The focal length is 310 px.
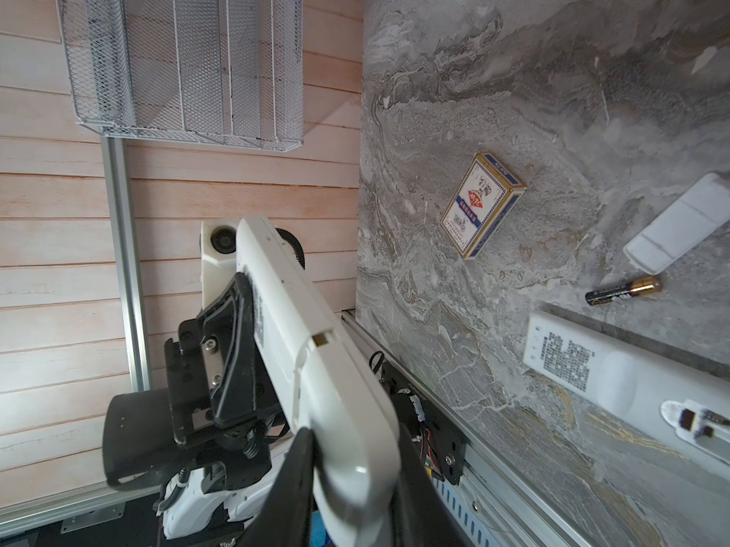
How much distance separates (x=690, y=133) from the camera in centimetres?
19.7

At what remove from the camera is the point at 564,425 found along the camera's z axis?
27.8 centimetres

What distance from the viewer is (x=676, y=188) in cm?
20.4

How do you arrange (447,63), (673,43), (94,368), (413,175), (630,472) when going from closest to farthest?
(673,43), (630,472), (447,63), (413,175), (94,368)

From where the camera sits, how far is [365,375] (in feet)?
0.289

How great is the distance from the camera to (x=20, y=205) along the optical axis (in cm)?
45.8

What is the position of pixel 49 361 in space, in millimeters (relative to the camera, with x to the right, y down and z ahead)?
(-564, 148, 516)

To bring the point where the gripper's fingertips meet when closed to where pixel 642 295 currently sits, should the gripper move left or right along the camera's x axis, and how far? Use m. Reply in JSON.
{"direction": "right", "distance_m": 0.198}

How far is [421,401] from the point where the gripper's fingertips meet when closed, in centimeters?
39.6

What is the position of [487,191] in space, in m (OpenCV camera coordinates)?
(0.121, -0.077, 0.312)

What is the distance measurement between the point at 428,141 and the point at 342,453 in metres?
0.407

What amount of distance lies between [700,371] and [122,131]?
0.693m

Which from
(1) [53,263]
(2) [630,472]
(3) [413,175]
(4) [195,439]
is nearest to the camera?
(4) [195,439]

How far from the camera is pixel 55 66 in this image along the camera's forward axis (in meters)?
0.444

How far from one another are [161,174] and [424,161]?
0.463m

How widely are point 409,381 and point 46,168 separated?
0.667 metres

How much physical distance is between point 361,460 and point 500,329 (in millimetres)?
295

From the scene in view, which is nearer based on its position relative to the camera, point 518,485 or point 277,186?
point 518,485

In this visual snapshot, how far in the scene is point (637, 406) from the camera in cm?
21.3

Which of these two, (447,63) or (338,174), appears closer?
(447,63)

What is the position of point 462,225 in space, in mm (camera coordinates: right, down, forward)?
(107, -50, 346)

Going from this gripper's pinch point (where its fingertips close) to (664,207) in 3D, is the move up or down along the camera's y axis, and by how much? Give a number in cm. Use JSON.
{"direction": "up", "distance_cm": 8.9}

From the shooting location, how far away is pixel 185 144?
1.757 feet

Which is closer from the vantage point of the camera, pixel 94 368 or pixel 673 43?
pixel 673 43

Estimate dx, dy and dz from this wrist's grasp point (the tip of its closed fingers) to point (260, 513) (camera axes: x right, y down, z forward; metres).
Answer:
(-0.015, -0.003, -0.033)

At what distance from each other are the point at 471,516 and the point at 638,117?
1.381ft

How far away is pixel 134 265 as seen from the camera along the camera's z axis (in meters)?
0.513
